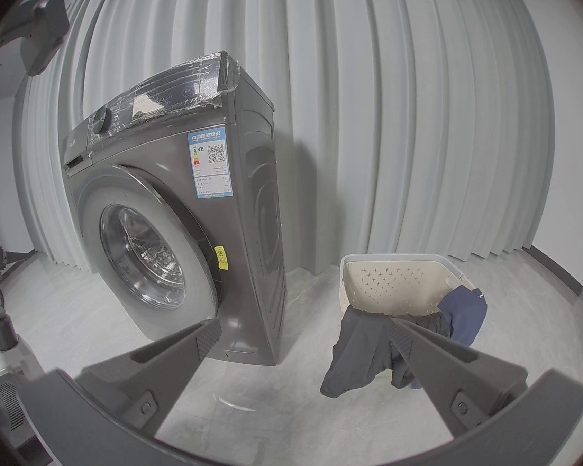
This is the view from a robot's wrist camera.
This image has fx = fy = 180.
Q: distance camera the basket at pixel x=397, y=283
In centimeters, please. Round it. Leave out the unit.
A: 56
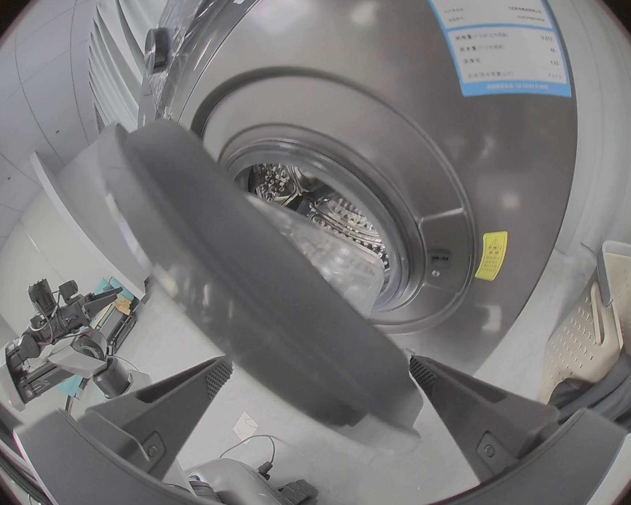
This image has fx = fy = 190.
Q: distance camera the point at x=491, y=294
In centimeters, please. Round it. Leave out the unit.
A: 14
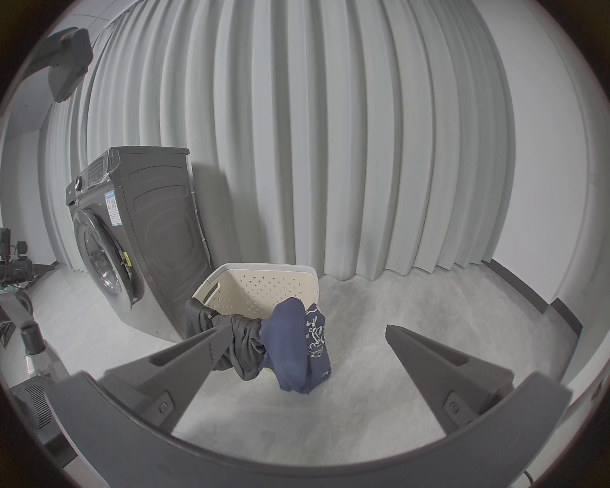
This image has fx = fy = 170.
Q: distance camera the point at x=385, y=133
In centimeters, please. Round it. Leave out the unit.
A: 68
